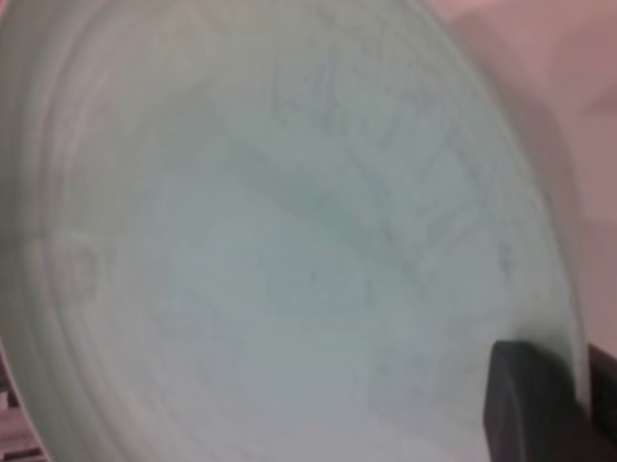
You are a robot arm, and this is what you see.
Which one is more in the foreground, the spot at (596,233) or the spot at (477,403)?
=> The spot at (477,403).
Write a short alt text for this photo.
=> A blurry close-up of a pale, rounded dish with a dark gripper tip at its edge.
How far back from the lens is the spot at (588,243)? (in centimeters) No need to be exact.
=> 18 cm.
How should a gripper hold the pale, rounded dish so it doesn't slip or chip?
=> Grip it firmly but gently by the rim and keep it steady.
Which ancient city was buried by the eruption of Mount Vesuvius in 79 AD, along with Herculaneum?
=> Pompeii
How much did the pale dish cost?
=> The photo can't tell me that.
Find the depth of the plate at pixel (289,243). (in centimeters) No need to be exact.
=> 17 cm.
